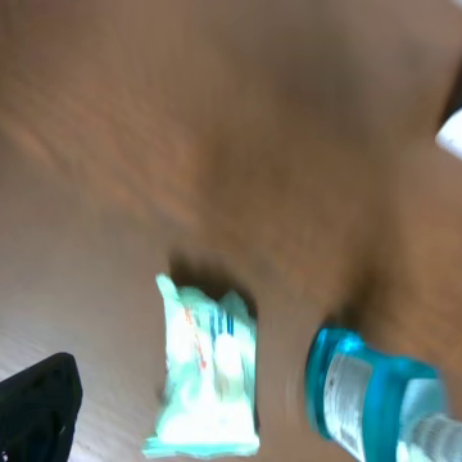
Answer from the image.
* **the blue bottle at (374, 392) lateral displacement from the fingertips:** 56 mm right
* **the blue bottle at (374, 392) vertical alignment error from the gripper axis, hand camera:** 117 mm down
